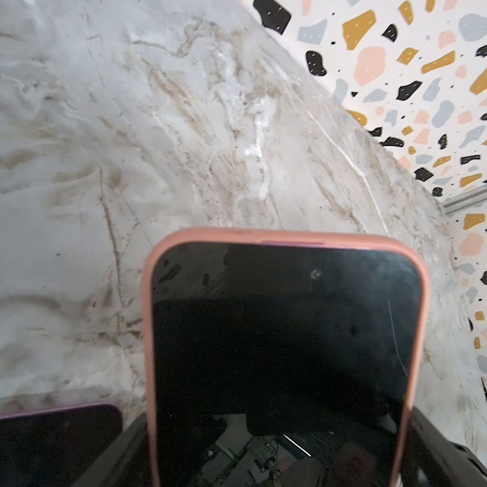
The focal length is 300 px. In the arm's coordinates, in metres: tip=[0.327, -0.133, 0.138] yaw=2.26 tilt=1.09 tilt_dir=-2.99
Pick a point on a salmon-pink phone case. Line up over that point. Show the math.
Salmon-pink phone case: at (148, 338)
Where the gripper would land: (271, 433)
Error right in the picture ≈ -0.044 m
Error up in the picture ≈ 0.022 m
Picture right, in the arm's axes = (cos(yaw), sin(yaw)) = (cos(2.26), sin(2.26)) = (-0.636, 0.772)
Picture up, in the arm's axes = (-sin(yaw), cos(yaw)) = (-0.772, -0.636)
Move = error right × picture right + error up × picture up = -0.044 × (-0.636, 0.772) + 0.022 × (-0.772, -0.636) = (0.011, -0.048) m
Goal = tip + move = (0.327, -0.133) + (0.011, -0.048) = (0.338, -0.181) m
Length of the move = √(0.011² + (-0.048)²) = 0.049 m
Lined up before the move (within 0.02 m)? 0.049 ≥ 0.02, so no
